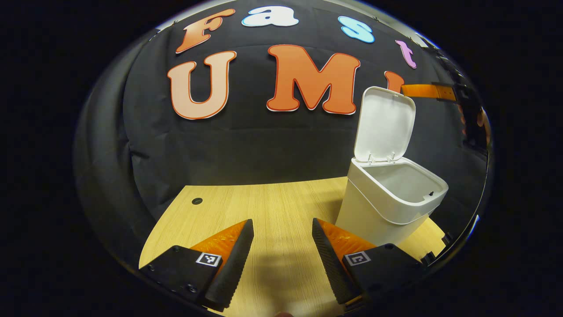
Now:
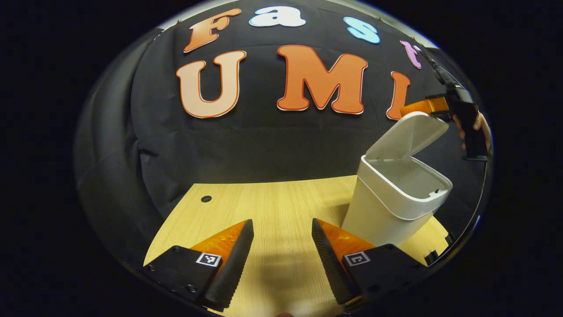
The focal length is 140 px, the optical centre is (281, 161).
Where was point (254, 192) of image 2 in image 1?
[245, 194]
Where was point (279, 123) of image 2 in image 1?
[269, 124]
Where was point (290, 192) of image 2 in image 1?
[281, 193]
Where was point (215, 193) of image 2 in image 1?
[206, 195]
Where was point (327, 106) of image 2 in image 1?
[318, 106]
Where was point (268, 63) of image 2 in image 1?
[258, 63]
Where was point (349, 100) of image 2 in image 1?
[341, 100]
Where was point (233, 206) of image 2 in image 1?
[224, 208]
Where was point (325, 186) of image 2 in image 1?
[317, 188]
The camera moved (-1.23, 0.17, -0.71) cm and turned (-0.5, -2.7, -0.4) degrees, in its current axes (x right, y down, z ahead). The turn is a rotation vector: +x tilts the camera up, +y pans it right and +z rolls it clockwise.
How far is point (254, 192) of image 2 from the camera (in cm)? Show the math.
Match in image 1: (245, 194)
Lens distortion: too large to triangulate
Depth by eye ≈ 56.9 cm
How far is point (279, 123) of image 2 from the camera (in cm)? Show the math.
Match in image 1: (269, 124)
Lens distortion: too large to triangulate
Depth by eye ≈ 48.5 cm
